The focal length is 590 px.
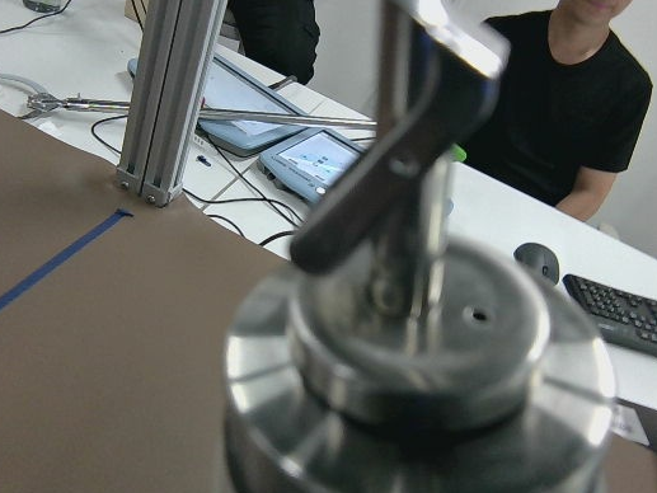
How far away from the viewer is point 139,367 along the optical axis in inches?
19.04

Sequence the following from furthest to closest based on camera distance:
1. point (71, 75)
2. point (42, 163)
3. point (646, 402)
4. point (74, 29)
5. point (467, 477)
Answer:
point (74, 29) > point (71, 75) > point (646, 402) > point (42, 163) > point (467, 477)

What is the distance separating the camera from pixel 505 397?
13.2cm

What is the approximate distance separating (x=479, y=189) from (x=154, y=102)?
0.783m

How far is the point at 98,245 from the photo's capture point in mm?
569

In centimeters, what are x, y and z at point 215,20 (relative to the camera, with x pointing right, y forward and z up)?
(-10.2, 52.0, 20.3)

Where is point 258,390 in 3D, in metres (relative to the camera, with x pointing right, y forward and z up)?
(-0.017, 0.146, -0.035)

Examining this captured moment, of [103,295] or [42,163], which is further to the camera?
[42,163]

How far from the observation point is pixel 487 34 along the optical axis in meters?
0.121

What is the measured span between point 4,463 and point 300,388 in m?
0.342

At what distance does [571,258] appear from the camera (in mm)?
1104

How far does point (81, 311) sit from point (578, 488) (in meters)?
0.459

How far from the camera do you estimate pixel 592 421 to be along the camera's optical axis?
0.135 m

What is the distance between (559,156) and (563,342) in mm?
1392

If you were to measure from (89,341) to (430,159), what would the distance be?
431 mm

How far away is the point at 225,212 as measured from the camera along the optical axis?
0.847 meters

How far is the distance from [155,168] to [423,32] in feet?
1.750

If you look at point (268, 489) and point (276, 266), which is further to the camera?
point (276, 266)

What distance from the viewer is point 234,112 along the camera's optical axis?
969 millimetres

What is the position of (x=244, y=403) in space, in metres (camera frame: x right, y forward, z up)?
(-0.020, 0.143, -0.038)

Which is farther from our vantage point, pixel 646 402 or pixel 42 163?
pixel 646 402

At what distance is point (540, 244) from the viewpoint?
1032mm

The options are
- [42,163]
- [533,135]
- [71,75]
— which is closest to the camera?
[42,163]
